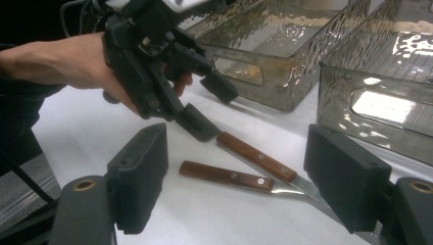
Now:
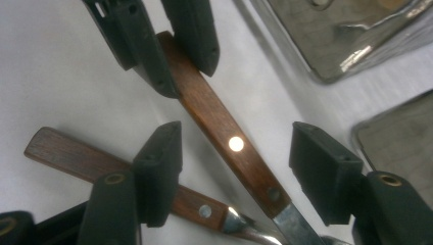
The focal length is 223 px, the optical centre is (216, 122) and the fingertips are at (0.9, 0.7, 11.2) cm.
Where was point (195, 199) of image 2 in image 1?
[253, 178]
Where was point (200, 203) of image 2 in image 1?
[257, 178]
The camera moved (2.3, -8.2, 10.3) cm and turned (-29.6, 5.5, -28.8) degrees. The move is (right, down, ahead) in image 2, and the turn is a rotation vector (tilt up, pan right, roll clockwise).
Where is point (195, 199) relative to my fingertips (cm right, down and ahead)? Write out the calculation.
Same point in image 1: (253, 178)
Lens distortion: small
Without the rotation = (253, 178) rotated by (29.6, -5.5, 28.8) degrees = (229, 71)
Disparity in y = 71 - 199 = -128 px
Pixels from centre = 71 - 122 = -51 px
Depth = (focal length * move down - pixels from centre * move ahead) / disparity = (223 * (-8.2) - (-51) * 10.3) / (-128) = (-1828.6 - (-525.3)) / (-128) = -1303.3 / (-128) = 10.2 cm
Right of the camera = (x - centre x) * depth / focal length = (195 - 216) * 10.2 / 223 = -1.0 cm
Down from the camera = (y - centre y) * depth / focal length = (199 - 122) * 10.2 / 223 = 3.5 cm
From the fingertips = (right, down, depth) - fingertips = (-1.0, 3.5, 10.2) - (0.9, 0.7, 11.2) = (-1.9, 2.8, -1.0) cm
Between the fingers? no
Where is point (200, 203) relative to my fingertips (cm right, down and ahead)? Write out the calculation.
Same point in image 1: (257, 178)
Lens distortion: small
Without the rotation = (257, 178) rotated by (29.6, -5.5, 28.8) degrees = (233, 72)
Disparity in y = 72 - 203 = -131 px
Pixels from centre = 72 - 122 = -50 px
Depth = (focal length * move down - pixels from centre * move ahead) / disparity = (223 * (-8.2) - (-50) * 10.3) / (-131) = (-1828.6 - (-515)) / (-131) = -1313.6 / (-131) = 10.0 cm
Right of the camera = (x - centre x) * depth / focal length = (200 - 216) * 10.0 / 223 = -0.7 cm
Down from the camera = (y - centre y) * depth / focal length = (203 - 122) * 10.0 / 223 = 3.6 cm
From the fingertips = (right, down, depth) - fingertips = (-0.7, 3.6, 10.0) - (0.9, 0.7, 11.2) = (-1.6, 2.9, -1.2) cm
Between the fingers? no
